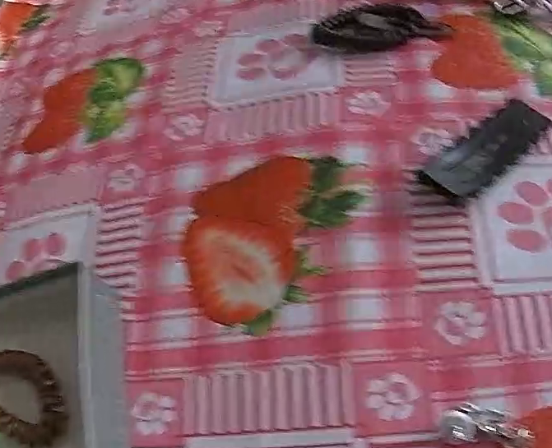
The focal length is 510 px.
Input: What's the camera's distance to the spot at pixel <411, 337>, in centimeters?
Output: 18.7
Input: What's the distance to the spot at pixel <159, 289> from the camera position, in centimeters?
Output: 22.4
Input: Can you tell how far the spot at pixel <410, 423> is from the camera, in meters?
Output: 0.170
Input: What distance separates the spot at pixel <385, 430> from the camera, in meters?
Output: 0.171
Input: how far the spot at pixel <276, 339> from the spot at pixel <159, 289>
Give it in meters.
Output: 0.061
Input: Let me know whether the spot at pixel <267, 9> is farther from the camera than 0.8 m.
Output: No.
